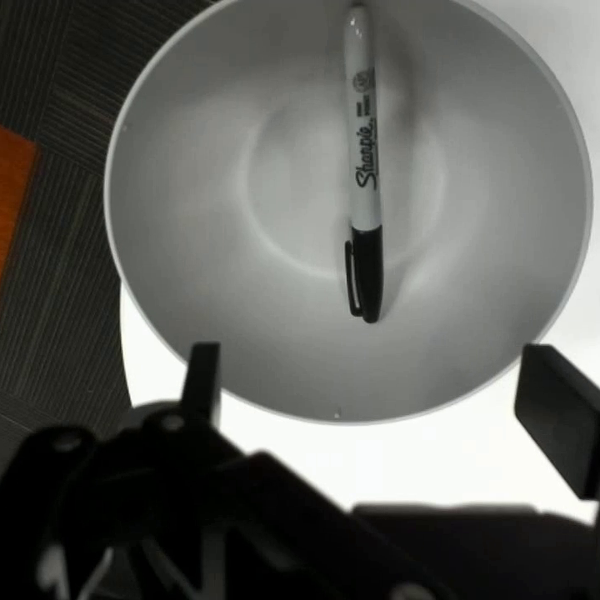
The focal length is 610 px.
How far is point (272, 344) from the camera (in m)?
0.281
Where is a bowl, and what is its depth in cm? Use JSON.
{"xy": [182, 208], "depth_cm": 26.4}
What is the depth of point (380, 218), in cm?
25.8
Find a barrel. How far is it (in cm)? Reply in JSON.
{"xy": [360, 100], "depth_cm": 23.0}
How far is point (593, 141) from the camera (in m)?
0.250
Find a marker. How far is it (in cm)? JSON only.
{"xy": [367, 196], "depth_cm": 24.9}
